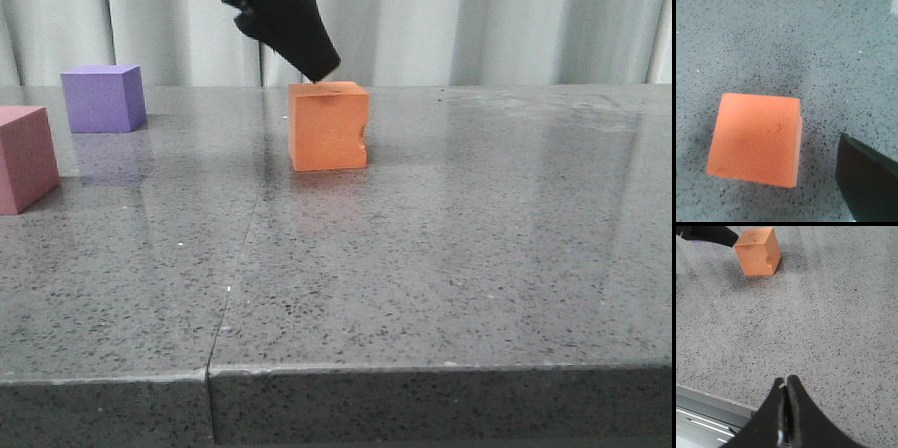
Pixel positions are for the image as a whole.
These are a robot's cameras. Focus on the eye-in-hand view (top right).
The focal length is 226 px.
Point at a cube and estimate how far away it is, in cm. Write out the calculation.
Position in the image: (756, 139)
Endpoints: (751, 180), (762, 95)
Span in pixels = √((762 - 751)² + (180 - 95)²) = 86 px
Actual span ≈ 5.9 cm
Depth = focal length × actual span / span in pixels = 226 × 5.9 / 86 = 15.5 cm
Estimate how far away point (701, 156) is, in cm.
22.7
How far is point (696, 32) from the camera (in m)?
0.281
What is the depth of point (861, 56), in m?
0.223
